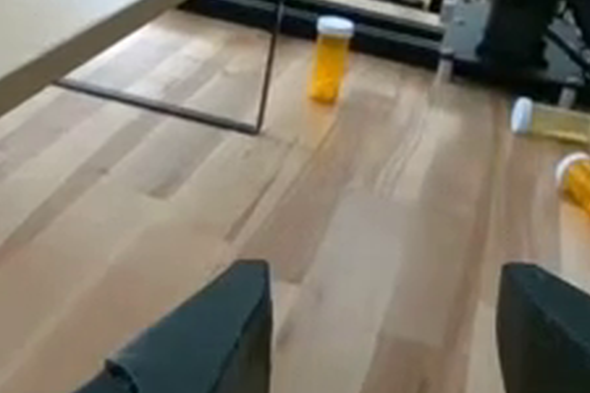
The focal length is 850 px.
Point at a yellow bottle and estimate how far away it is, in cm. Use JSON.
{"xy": [331, 27], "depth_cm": 62.2}
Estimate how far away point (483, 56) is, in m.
0.732
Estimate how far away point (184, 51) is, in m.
0.683
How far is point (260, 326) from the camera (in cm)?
8.7
